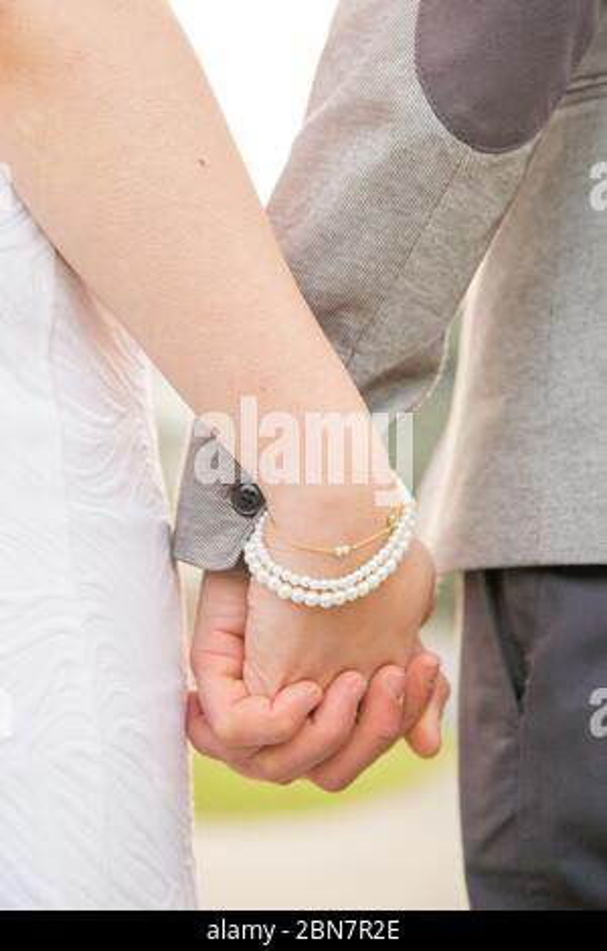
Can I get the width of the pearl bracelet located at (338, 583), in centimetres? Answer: 6.2cm
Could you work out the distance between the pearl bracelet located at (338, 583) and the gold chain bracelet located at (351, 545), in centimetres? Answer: 1.7cm
